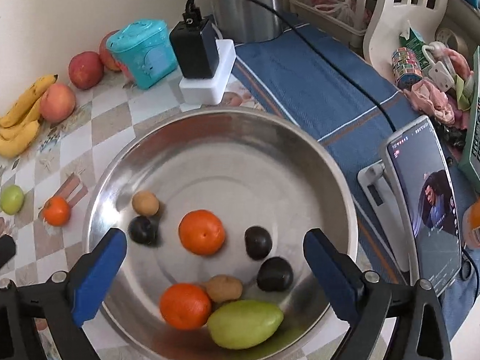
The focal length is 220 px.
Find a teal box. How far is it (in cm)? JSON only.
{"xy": [143, 46], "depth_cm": 25.1}
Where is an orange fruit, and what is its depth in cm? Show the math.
Location: (201, 230)
Edge pixels: (180, 221), (222, 242)
Span in pixels = sqrt((222 - 180)^2 + (242 - 221)^2) = 47 px
Physical span ≈ 3.7 cm
Depth = focal length * physical span / span in pixels = 220 * 3.7 / 47 = 17.3 cm
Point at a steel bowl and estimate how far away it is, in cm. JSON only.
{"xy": [243, 165], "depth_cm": 21.4}
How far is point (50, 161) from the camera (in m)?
0.281
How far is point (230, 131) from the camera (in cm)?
21.8
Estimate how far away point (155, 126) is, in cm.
21.9
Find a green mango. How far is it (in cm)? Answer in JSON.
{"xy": [245, 323], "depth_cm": 12.0}
